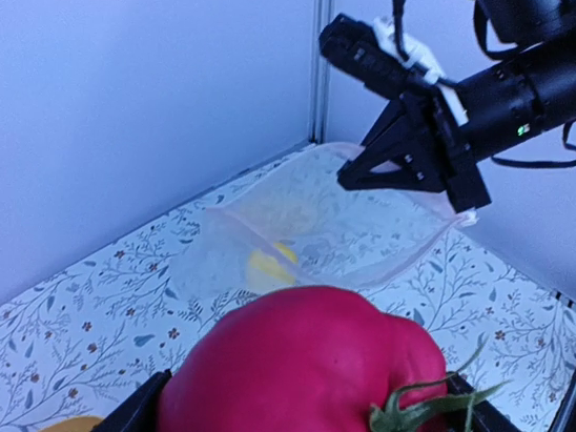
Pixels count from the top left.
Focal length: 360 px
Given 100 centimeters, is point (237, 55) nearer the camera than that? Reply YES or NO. YES
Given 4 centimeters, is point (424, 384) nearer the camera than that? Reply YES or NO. NO
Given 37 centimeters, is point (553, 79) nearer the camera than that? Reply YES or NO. YES
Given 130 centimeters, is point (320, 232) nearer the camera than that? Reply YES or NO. YES
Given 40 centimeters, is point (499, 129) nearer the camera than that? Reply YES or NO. YES
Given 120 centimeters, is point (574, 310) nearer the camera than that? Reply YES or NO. YES
